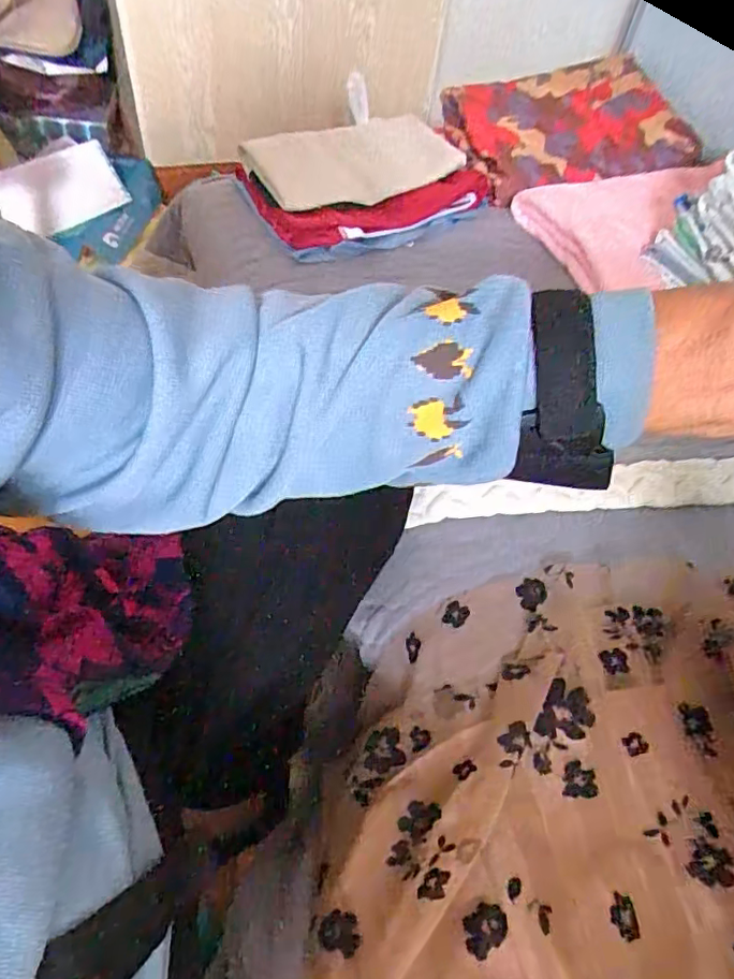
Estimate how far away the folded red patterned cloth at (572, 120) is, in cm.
81.6
